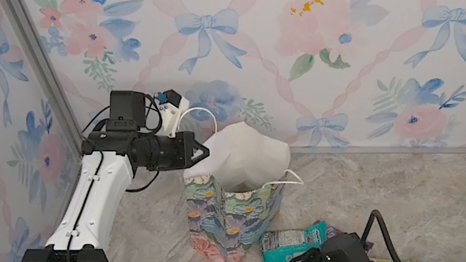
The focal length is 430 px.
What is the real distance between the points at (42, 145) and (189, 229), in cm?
44.4
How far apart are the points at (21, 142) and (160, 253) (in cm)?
39.9
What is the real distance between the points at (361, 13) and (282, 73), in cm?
23.3
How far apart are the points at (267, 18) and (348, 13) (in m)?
0.179
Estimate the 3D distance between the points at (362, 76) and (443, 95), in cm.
23.1
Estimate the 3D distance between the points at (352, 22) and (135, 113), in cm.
55.6
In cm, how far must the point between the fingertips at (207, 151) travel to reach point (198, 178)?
8.4
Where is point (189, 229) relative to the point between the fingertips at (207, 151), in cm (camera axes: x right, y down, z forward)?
-4.8, 16.7, 6.7
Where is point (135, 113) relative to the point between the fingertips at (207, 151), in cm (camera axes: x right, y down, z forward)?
-9.9, -4.7, -16.4
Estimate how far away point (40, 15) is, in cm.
95.5
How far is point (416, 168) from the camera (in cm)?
119.1
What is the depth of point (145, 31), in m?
0.998
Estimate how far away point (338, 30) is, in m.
0.996
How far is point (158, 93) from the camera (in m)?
0.794
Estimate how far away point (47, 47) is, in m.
1.017
